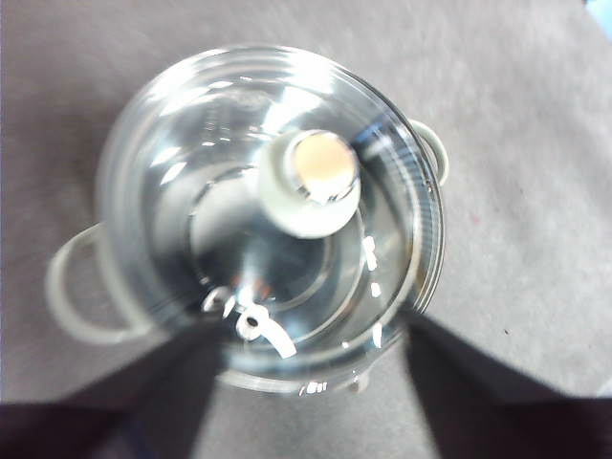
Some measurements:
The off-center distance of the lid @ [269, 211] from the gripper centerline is 2.8 cm to the left.
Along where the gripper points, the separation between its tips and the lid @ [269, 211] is 14.4 cm.
